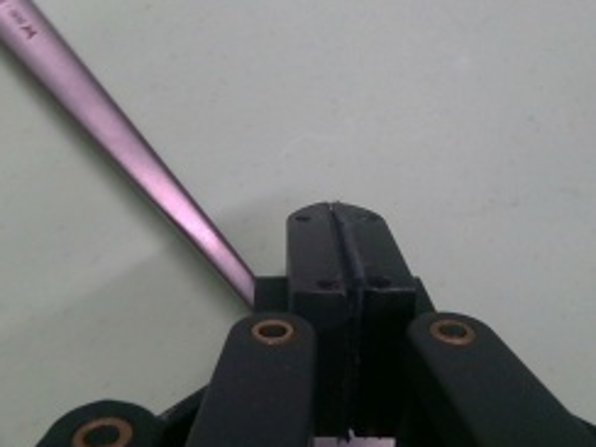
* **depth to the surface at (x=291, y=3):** 5.5 inches.
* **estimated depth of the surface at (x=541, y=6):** 6.6 inches.
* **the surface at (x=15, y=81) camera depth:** 4.4 inches.
